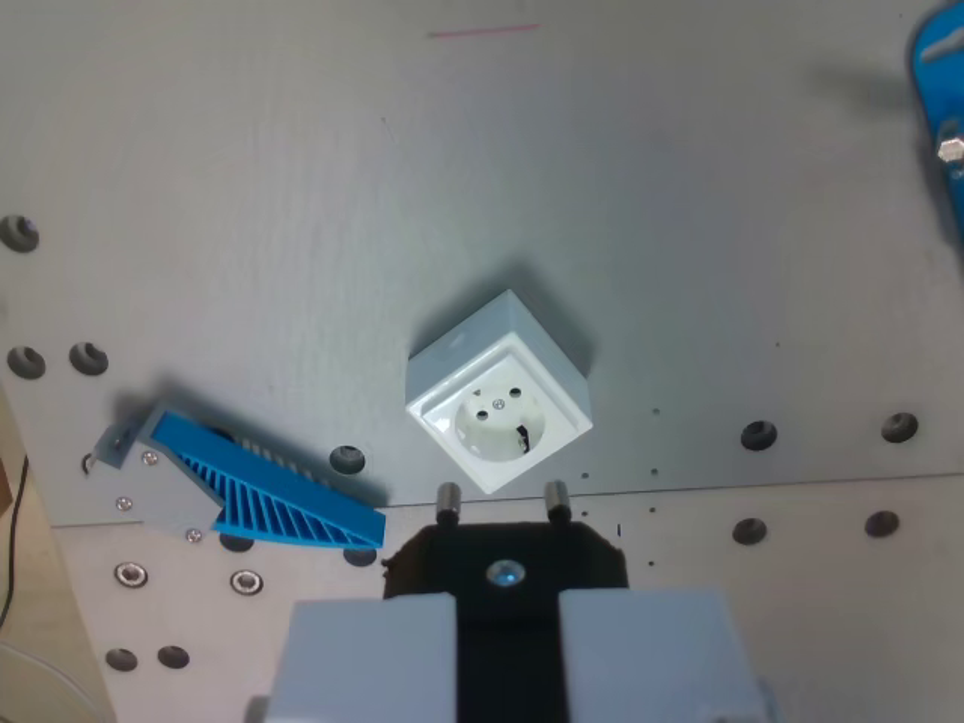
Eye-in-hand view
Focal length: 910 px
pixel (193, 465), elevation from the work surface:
1 inch
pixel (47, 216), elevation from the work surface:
0 inches
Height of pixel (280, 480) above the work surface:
1 inch
